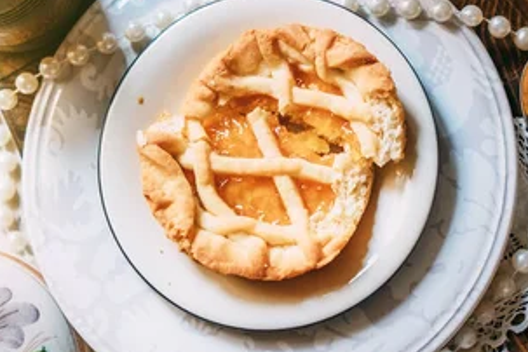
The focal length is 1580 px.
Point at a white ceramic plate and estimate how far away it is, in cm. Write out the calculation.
Location: (298, 351)
Edges: (51, 288), (504, 96)
Size in pixels = √((504 - 51)² + (288 - 96)²) = 492 px
Actual size ≈ 19.8 cm
Distance from the camera = focal length · actual size / size in pixels = 1580 · 19.8 / 492 = 63.6 cm
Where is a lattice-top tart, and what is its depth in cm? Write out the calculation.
Location: (274, 154)
Edges: (180, 244), (372, 56)
Size in pixels = √((372 - 180)² + (244 - 56)²) = 269 px
Actual size ≈ 10.7 cm
Distance from the camera = focal length · actual size / size in pixels = 1580 · 10.7 / 269 = 62.8 cm
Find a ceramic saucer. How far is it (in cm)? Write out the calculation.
Location: (239, 293)
Edges: (138, 60), (382, 283)
Size in pixels = √((382 - 138)² + (283 - 60)²) = 331 px
Actual size ≈ 13.2 cm
Distance from the camera = focal length · actual size / size in pixels = 1580 · 13.2 / 331 = 63.0 cm
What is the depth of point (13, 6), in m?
0.620
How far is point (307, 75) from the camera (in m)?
0.644
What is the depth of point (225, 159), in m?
0.629
